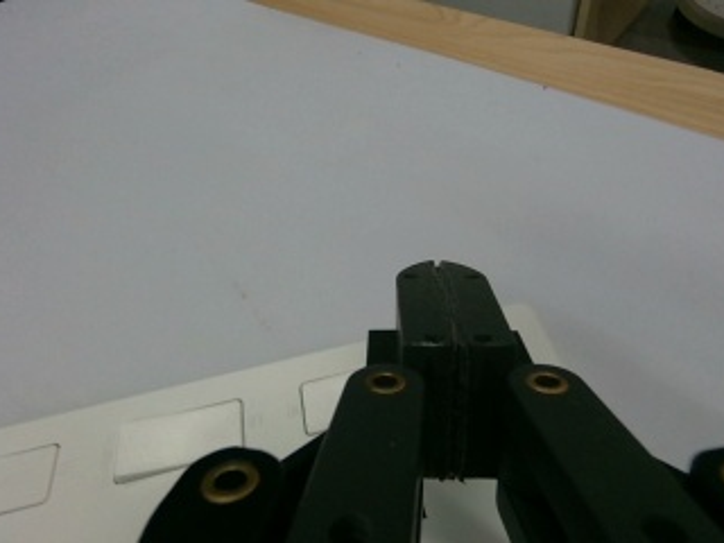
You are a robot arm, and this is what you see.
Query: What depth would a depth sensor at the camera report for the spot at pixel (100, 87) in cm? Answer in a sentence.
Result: The camera sees the spot at pixel (100, 87) at a depth of 28.9 cm.
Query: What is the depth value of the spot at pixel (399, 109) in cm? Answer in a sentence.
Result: From the viewpoint of this photo, the spot at pixel (399, 109) is 23.8 cm away.
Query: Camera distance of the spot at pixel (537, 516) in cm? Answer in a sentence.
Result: The spot at pixel (537, 516) appears at a camera distance of 6.5 cm.
